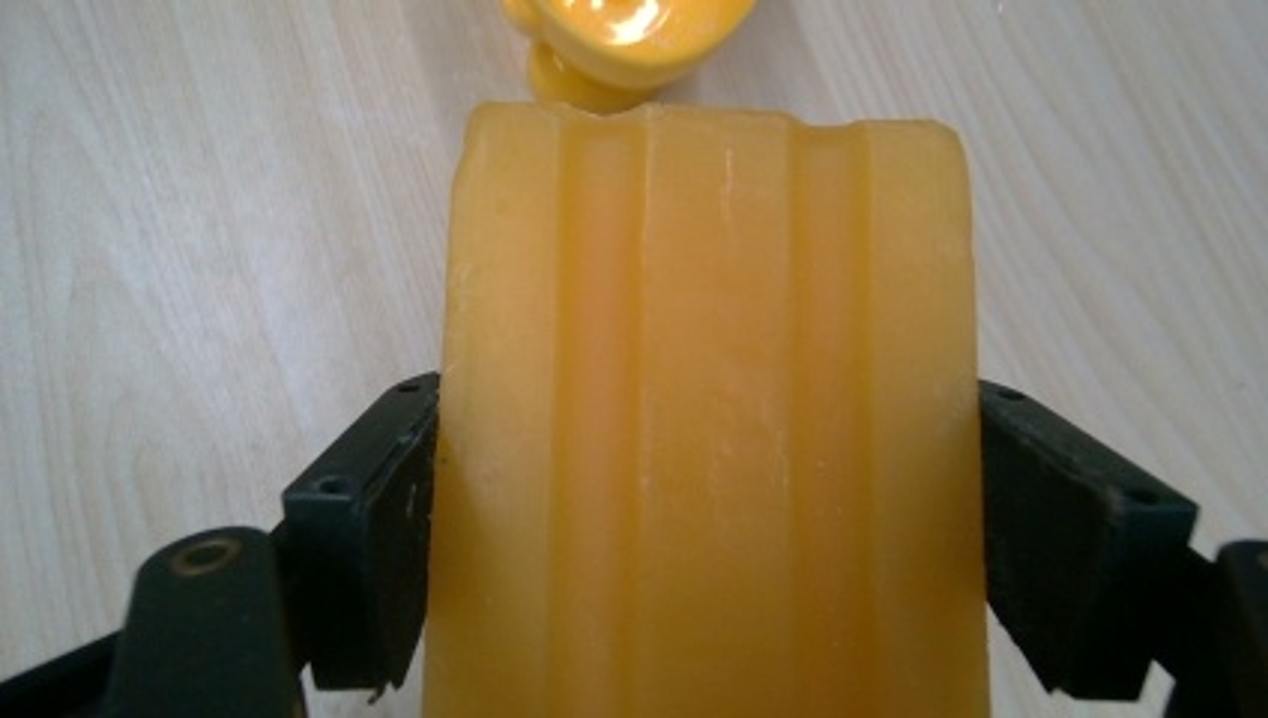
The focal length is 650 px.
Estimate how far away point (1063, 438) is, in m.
0.074
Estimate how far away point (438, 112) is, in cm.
19.3
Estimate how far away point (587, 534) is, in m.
0.077
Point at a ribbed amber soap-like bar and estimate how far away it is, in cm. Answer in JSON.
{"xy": [707, 534], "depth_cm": 7.7}
